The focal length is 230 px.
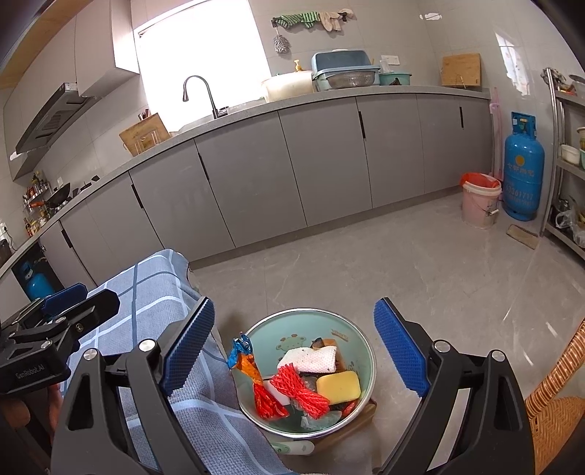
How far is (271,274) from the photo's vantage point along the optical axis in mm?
1129

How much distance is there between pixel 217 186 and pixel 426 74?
1.980 m

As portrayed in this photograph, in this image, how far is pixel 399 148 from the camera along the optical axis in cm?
110.8

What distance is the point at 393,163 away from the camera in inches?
45.29

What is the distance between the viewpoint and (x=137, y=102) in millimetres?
1170

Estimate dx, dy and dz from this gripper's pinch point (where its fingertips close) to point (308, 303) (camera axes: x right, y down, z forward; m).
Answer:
(0.064, 0.227, 0.787)

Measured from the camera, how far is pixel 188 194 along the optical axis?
107.2cm

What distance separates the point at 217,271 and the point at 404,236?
3.515 feet

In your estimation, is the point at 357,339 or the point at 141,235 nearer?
the point at 357,339

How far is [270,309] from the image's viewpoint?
0.937 meters

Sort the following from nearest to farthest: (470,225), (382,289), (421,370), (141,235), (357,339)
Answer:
(421,370), (357,339), (382,289), (470,225), (141,235)

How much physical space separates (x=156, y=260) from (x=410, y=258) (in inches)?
39.97

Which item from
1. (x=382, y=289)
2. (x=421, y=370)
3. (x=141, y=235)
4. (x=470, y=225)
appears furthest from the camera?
(x=141, y=235)

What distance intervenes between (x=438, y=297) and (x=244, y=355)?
0.778 meters

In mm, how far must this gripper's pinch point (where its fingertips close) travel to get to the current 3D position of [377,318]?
49

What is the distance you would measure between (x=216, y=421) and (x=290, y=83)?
46.95 inches

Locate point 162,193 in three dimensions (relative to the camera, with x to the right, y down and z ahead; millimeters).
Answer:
(-694, -249, 1040)

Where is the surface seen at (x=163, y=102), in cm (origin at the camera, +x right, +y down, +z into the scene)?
(-95.2, -101.0, 123.0)

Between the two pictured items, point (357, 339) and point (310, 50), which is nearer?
point (357, 339)

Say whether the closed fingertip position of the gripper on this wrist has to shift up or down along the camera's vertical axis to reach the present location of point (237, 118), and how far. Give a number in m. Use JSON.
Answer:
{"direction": "up", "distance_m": 0.604}

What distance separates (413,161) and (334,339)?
3.948 ft

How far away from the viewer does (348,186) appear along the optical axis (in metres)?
1.188

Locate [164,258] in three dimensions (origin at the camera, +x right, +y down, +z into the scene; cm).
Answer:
(-31.7, 4.4, 49.0)

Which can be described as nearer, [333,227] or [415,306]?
[415,306]

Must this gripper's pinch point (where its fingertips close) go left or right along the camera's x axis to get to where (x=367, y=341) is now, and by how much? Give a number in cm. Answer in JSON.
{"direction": "right", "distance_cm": 10.8}

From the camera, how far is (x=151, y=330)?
0.269 metres

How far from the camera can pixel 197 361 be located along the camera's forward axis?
0.781ft
